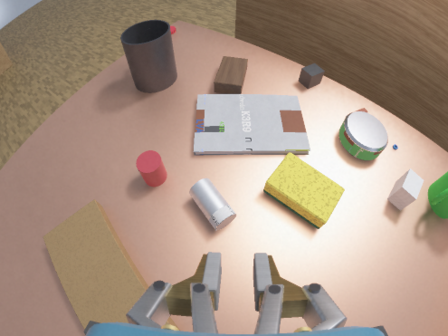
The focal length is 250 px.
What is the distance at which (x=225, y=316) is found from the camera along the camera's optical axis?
266 mm

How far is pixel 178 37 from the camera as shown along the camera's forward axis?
55.2 centimetres

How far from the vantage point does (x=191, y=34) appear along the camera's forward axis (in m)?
0.555

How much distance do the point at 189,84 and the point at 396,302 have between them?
1.640ft

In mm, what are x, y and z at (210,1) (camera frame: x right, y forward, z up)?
(-151, 2088, 1610)

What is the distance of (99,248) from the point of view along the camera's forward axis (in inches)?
11.05

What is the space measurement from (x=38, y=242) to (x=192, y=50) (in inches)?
18.92

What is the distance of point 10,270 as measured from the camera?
279 mm

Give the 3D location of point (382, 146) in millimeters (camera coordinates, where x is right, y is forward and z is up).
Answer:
(253, 347, 36)

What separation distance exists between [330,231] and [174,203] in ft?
0.717

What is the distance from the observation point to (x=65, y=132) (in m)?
0.409

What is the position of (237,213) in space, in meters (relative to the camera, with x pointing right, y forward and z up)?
(0.018, 0.333, -0.060)

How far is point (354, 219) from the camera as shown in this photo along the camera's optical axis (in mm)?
325

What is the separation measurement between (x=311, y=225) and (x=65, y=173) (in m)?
0.390

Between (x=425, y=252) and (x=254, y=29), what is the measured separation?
85.4 centimetres

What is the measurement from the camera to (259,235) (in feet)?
1.043

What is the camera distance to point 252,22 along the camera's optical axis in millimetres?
801
